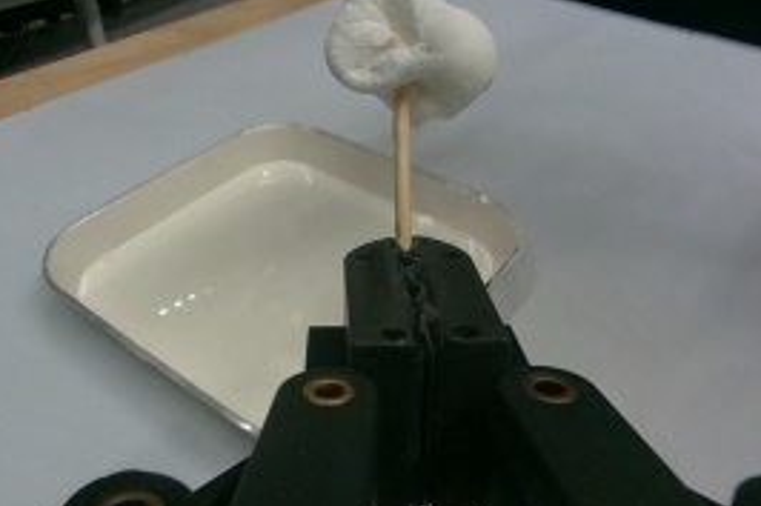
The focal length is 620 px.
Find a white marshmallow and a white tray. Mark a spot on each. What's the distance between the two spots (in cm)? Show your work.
White marshmallow: pixel (404, 38), depth ≈ 13.7 cm
White tray: pixel (201, 264), depth ≈ 26.2 cm
Difference across the image ≈ 8.8 cm
Depth difference = 26.2 - 13.7 = 12.5 cm
Straight-line distance = √(difference across the image² + depth difference²) = √(8.8² + 12.5²) = 15.3 cm
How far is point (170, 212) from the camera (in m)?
0.285
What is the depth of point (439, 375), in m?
0.079
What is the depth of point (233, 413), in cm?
18.8
